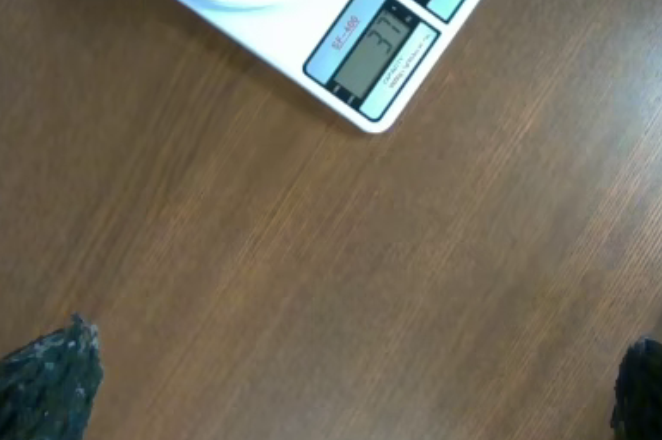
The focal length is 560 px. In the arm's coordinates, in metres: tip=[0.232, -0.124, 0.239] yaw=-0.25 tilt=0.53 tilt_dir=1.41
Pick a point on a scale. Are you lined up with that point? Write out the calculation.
Scale: pixel (349, 11)
Where the gripper would land: (388, 250)
Error right in the picture ≈ -0.023 m
Error up in the picture ≈ 0.142 m
Picture right, in the arm's axes = (cos(yaw), sin(yaw)) = (cos(-0.25), sin(-0.25)) = (0.969, -0.247)
Picture up, in the arm's axes = (-sin(yaw), cos(yaw)) = (0.247, 0.969)
Move = error right · picture right + error up · picture up = -0.023 · (0.969, -0.247) + 0.142 · (0.247, 0.969) = (0.013, 0.143) m
Goal = tip + move = (0.232, -0.124) + (0.013, 0.143) = (0.245, 0.019) m
Distance to move = √(0.013² + 0.143²) = 0.144 m
Lined up (within 0.02 m)? 0.144 ≥ 0.02, so no
